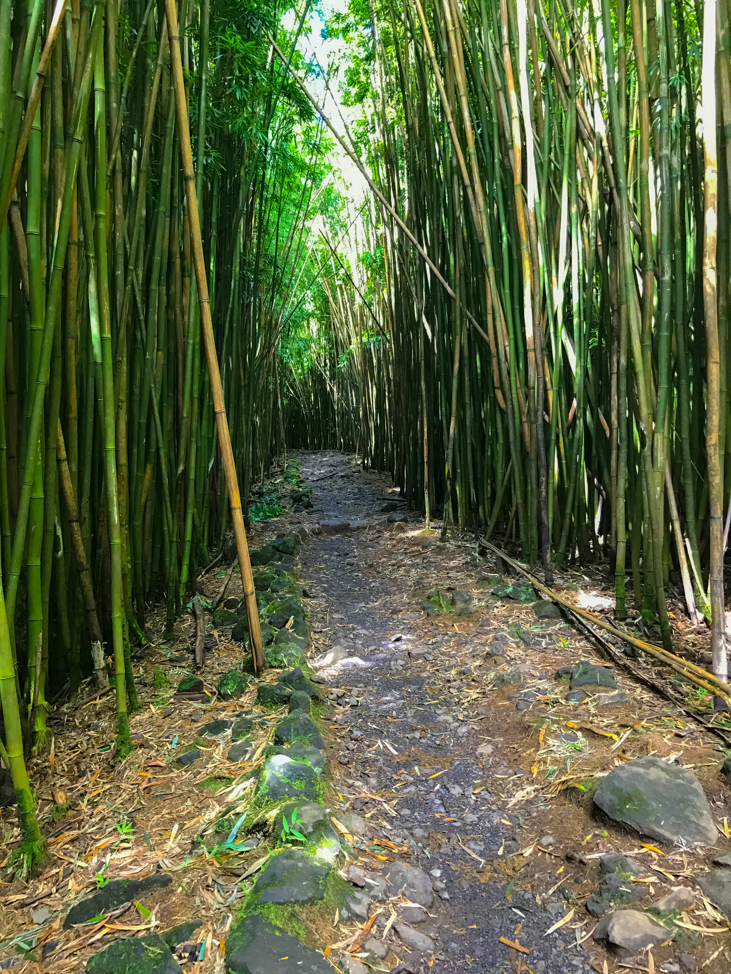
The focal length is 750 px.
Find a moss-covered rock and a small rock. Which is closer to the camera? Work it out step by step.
Moss-covered rock: pixel (113, 897), depth ≈ 193.1 cm
Small rock: pixel (658, 802), depth ≈ 219.1 cm
Depths: 193.1 < 219.1
Closer: moss-covered rock
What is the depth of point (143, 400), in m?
3.194
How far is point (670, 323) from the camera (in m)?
3.085
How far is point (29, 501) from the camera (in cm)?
223.6
